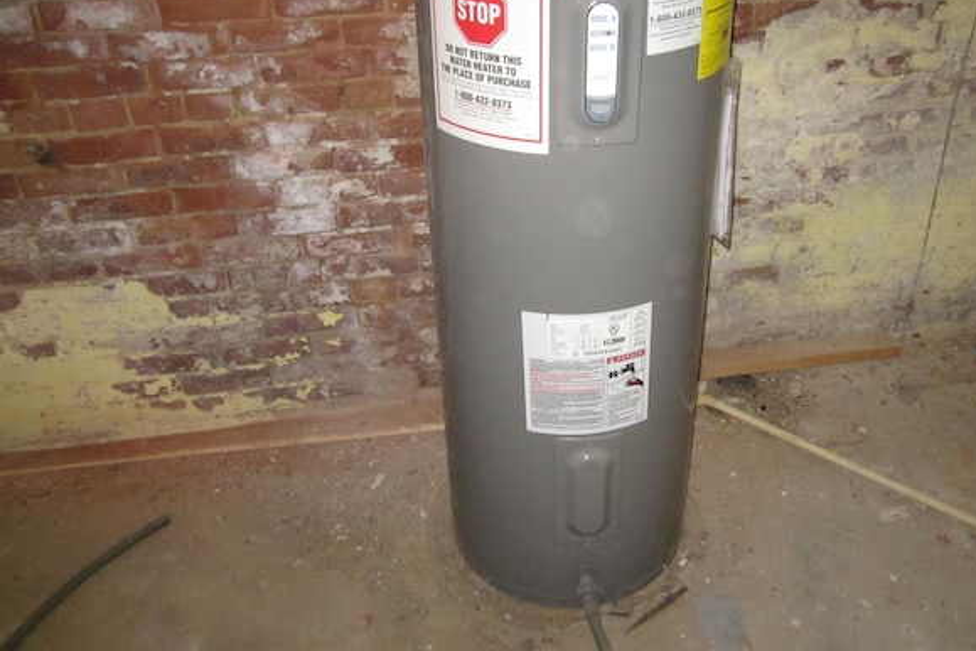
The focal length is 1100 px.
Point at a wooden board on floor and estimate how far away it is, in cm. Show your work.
Location: (796, 355)
Opposite edges: (702, 365), (899, 344)
Size in pixels = sqrt((899 - 702)^2 + (365 - 344)^2) = 198 px
Physical size: about 45.5 cm
Depth = focal length * physical size / size in pixels = 1100 * 45.5 / 198 = 252.8 cm
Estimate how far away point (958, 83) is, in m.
2.287
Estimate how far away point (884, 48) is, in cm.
219.8
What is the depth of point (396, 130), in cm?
204.0
